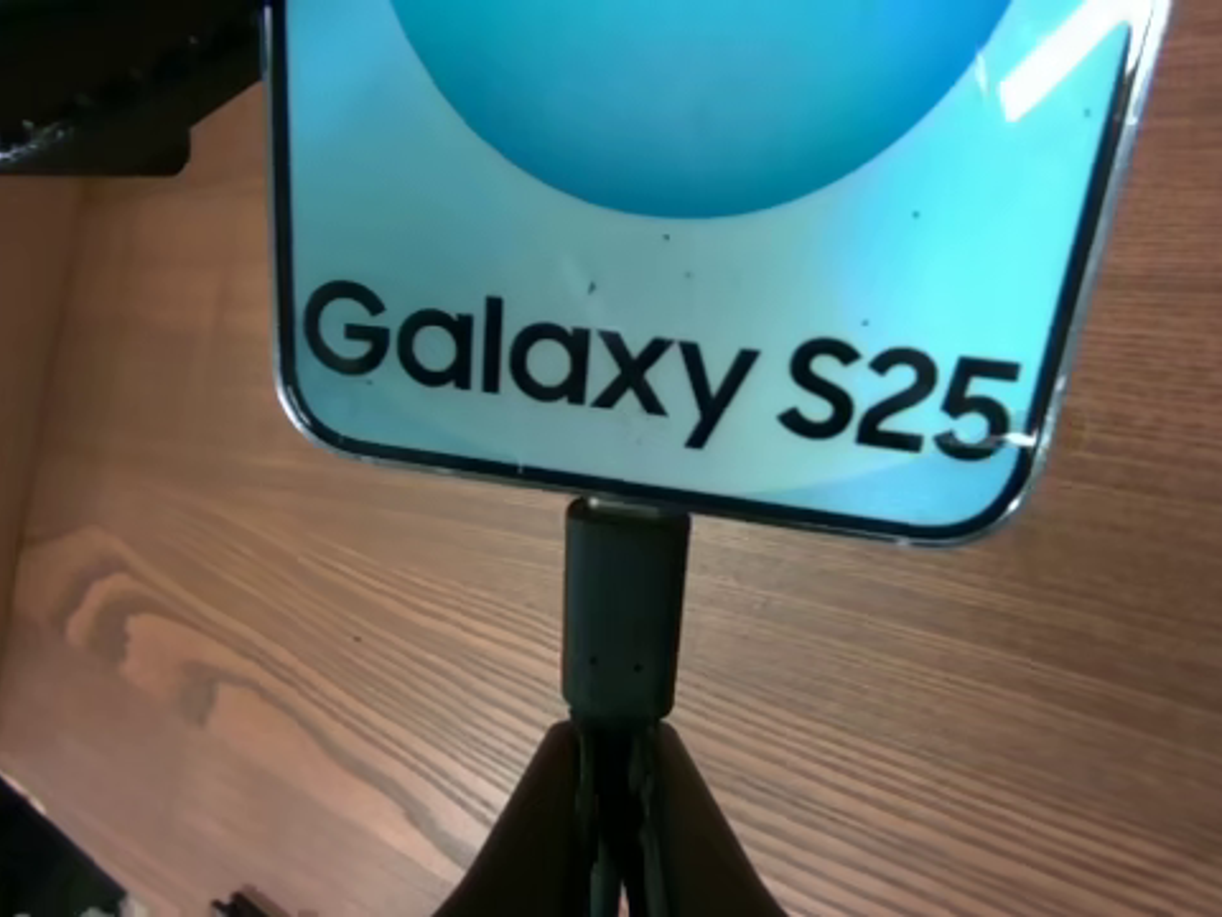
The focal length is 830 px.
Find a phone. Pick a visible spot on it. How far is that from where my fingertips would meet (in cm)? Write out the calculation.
Where the fingertips would meet: at (614, 759), depth: about 9.5 cm
Phone: at (688, 233), depth: about 6.7 cm
Forward = object depth - fingertip depth = 6.7 - 9.5 = -2.8 cm
Right of the fingertips: about 0.6 cm
Down from the fingertips: about -5.3 cm
Straight-line distance = sqrt(forward^2 + right^2 + down^2) = sqrt((-2.8)^2 + 0.6^2 + (-5.3)^2) = 6.0 cm
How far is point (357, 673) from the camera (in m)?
0.47
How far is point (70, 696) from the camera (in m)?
0.66
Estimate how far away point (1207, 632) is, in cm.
26.1
